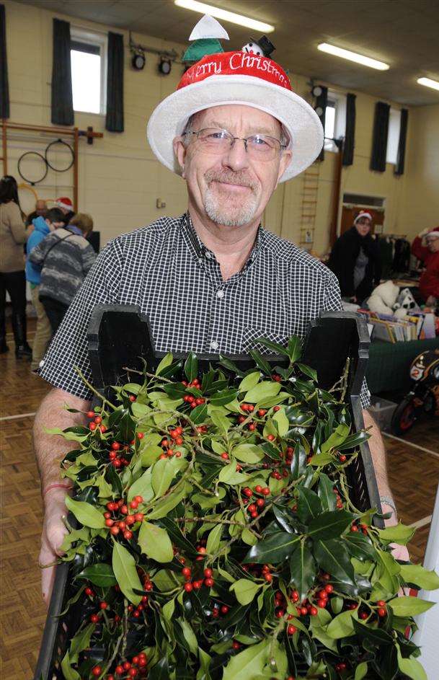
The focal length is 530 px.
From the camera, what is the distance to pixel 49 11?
25.6 ft

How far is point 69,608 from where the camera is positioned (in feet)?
2.31

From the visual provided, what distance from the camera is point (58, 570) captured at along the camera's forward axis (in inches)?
27.3

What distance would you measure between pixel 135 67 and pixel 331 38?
3.23 metres

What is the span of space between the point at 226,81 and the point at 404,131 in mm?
13802

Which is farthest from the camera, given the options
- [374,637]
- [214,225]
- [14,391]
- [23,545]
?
[14,391]

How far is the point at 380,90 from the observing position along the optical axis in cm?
1186

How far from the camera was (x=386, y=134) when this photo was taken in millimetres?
12805

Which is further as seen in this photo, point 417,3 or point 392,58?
point 392,58

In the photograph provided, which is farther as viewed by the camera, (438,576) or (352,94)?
(352,94)

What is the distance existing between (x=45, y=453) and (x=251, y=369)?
1.66 feet

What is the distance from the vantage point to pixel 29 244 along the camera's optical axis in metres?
5.48

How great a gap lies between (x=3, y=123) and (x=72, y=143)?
113cm

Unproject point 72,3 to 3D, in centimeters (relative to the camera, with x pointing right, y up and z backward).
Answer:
(-207, 473, -751)

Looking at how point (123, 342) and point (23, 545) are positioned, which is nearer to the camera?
point (123, 342)

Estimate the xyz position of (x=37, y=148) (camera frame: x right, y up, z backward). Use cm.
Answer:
(-273, 286, -799)

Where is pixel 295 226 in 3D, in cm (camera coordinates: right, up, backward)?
(166, 247, -1160)

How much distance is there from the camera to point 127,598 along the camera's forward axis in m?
0.62

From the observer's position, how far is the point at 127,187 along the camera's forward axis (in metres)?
9.17

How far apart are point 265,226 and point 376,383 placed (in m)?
7.26

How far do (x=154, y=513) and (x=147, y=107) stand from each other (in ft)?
31.2

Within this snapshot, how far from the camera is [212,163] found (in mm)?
1264

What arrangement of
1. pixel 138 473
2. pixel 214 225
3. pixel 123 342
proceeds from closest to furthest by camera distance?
pixel 138 473
pixel 123 342
pixel 214 225
